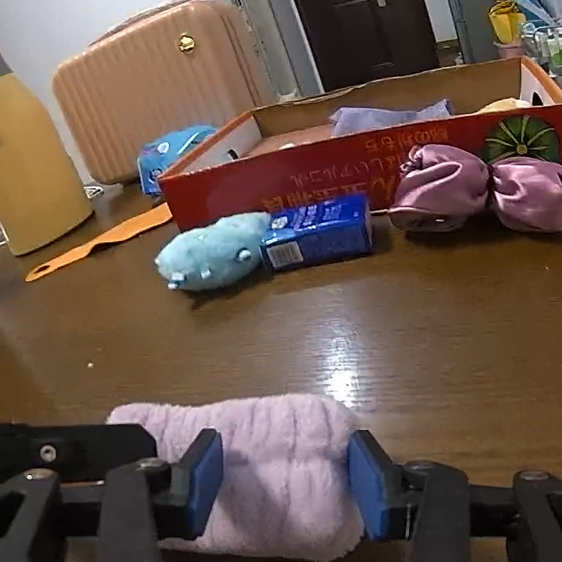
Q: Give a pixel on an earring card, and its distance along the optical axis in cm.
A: Not found.
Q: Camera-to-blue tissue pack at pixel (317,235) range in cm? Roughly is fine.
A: 33
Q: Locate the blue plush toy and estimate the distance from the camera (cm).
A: (210,260), 34 centimeters
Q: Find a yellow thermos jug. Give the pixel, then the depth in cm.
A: (18,152), 59 centimeters
